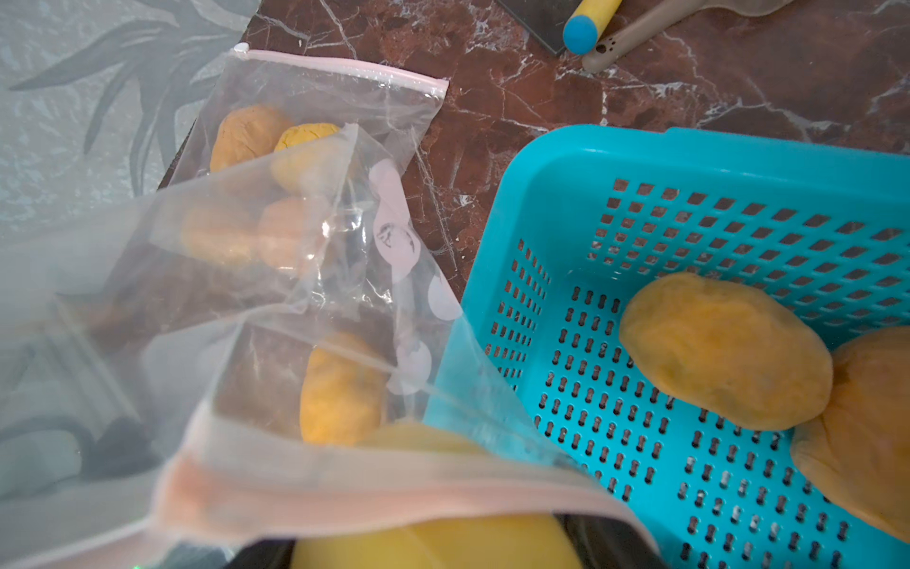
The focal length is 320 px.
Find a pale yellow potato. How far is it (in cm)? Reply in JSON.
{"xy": [251, 129], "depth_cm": 28.9}
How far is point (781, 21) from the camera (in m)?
0.224
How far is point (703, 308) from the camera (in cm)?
16.3
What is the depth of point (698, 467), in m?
0.194
